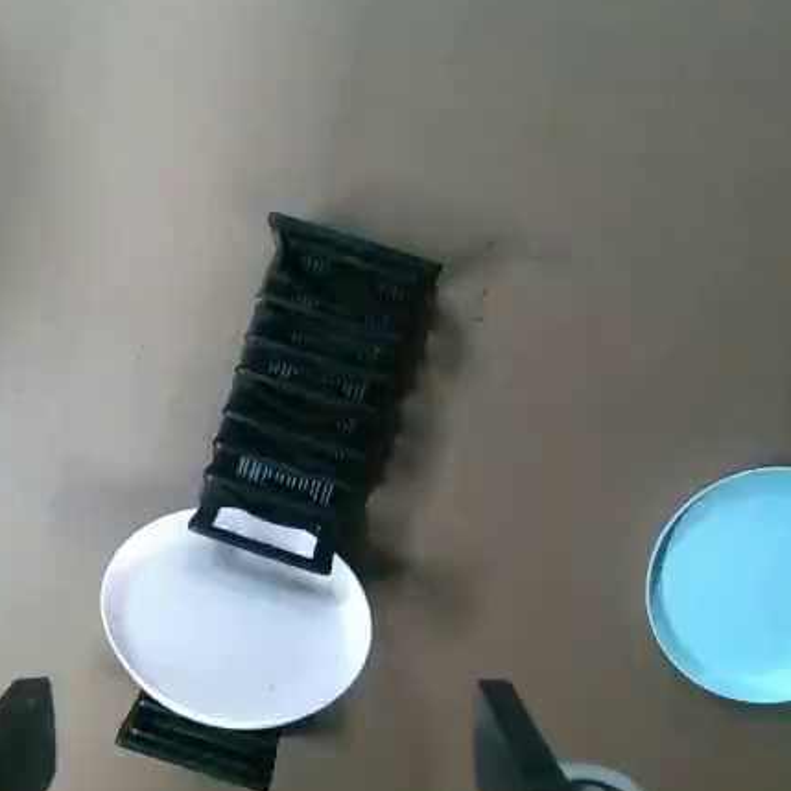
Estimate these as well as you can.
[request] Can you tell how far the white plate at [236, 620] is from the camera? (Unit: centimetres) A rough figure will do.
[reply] Looks like 50 cm.
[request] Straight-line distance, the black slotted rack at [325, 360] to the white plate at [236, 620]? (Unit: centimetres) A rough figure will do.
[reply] Close to 19 cm.
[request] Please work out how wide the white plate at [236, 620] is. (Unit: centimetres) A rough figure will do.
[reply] That'd be about 18 cm.
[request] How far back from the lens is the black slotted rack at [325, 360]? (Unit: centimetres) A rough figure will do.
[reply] Estimated at 51 cm.
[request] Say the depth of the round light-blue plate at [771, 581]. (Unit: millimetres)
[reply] About 549 mm.
